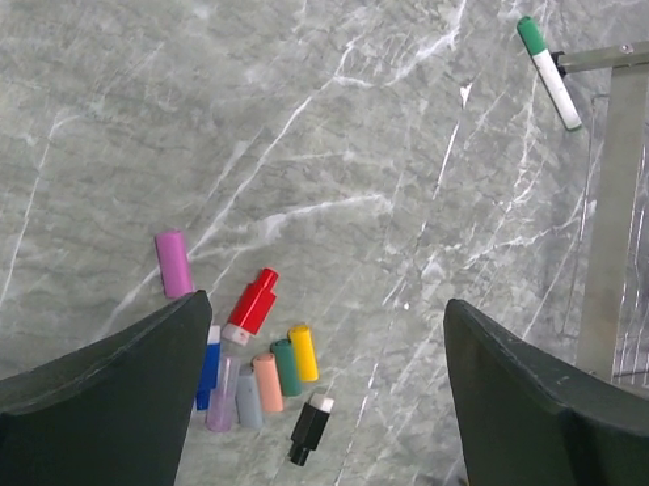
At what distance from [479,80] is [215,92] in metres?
0.216

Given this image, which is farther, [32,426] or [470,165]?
[470,165]

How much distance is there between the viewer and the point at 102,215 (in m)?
0.225

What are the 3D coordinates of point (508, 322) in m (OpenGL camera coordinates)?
(0.157, -0.068, -0.430)

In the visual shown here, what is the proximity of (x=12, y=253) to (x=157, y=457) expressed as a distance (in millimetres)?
135

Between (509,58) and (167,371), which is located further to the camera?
(509,58)

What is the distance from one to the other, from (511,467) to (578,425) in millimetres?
29

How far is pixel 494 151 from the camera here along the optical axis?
0.398 metres

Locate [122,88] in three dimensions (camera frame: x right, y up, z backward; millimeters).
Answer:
(-87, 67, -226)

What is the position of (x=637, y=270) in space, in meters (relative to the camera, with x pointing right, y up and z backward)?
(0.376, -0.033, -0.595)

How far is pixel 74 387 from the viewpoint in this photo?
8.3 cm

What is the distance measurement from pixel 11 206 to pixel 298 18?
0.553 ft

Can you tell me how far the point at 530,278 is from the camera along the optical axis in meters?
0.445

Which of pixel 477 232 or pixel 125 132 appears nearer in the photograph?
pixel 125 132

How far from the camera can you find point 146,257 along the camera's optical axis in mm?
238

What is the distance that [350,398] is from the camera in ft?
1.062

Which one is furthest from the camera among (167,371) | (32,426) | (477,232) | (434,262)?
(477,232)

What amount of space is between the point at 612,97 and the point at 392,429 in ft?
1.044

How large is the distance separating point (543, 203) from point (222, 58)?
1.047 ft

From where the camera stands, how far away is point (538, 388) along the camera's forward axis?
82 mm

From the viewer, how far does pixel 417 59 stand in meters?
0.336

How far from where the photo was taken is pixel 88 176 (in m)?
0.220

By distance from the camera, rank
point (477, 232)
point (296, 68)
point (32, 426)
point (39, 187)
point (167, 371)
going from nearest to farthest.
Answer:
point (32, 426) < point (167, 371) < point (39, 187) < point (296, 68) < point (477, 232)
